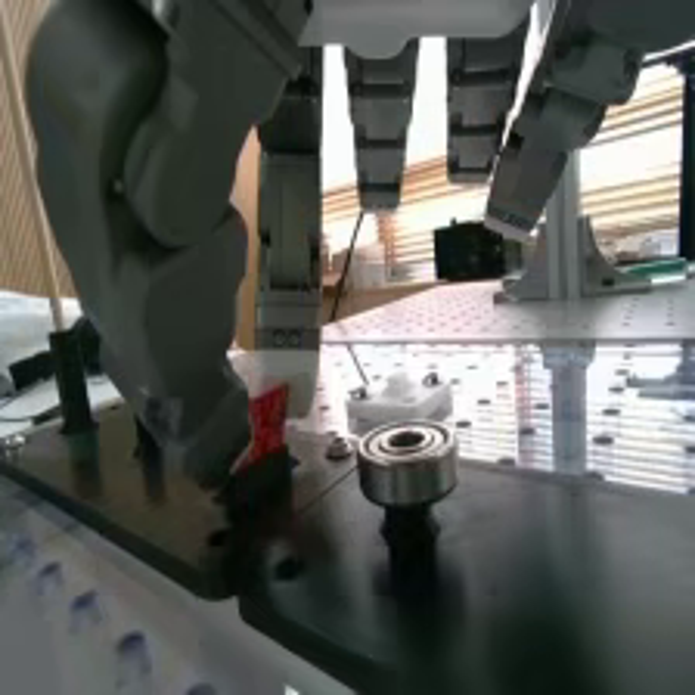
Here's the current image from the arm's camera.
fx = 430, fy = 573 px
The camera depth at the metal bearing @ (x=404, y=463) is 0.09 m.
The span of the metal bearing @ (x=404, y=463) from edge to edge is 0.02 m.
